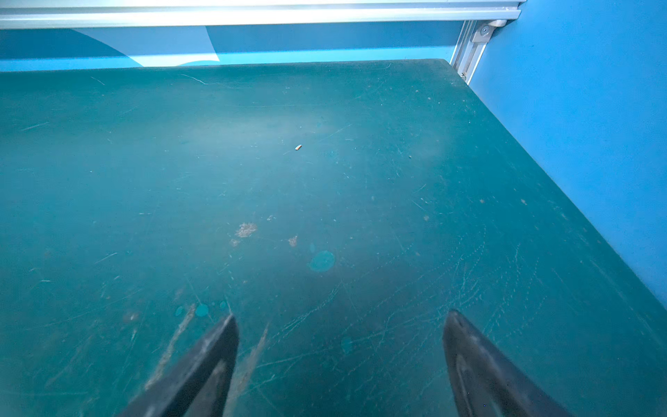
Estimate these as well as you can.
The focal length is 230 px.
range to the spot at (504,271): 18.0 centimeters
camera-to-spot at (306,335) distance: 15.1 centimeters
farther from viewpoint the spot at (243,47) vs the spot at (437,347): the spot at (243,47)
